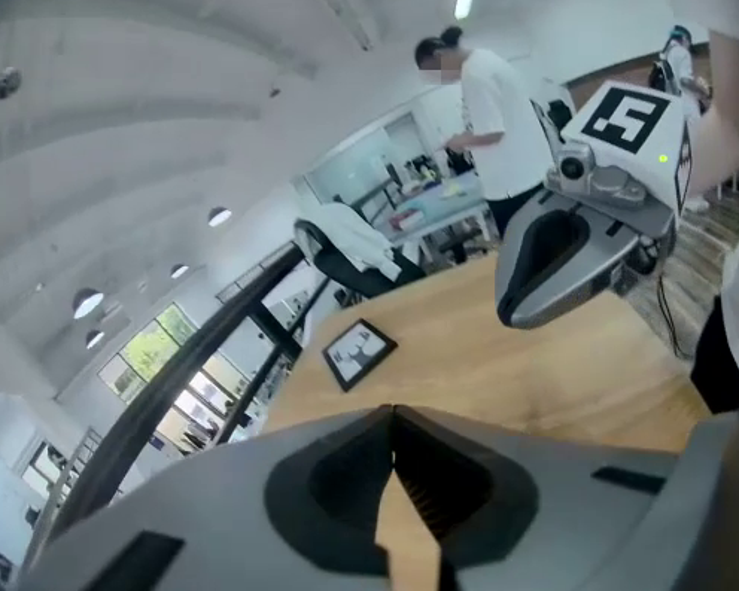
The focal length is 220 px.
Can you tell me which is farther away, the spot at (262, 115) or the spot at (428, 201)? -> Comparing the spot at (262, 115) with the spot at (428, 201), the object at greater depth is the spot at (262, 115).
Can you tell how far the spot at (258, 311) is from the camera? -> The depth of the spot at (258, 311) is 75 cm.
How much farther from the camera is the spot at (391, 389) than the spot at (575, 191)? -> The distance from the camera to the spot at (391, 389) minus the distance to the spot at (575, 191) comes out to 29 cm.
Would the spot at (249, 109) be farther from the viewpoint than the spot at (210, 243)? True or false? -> false
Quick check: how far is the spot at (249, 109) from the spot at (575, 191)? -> Going straight from the spot at (249, 109) to the spot at (575, 191) covers 507 cm.
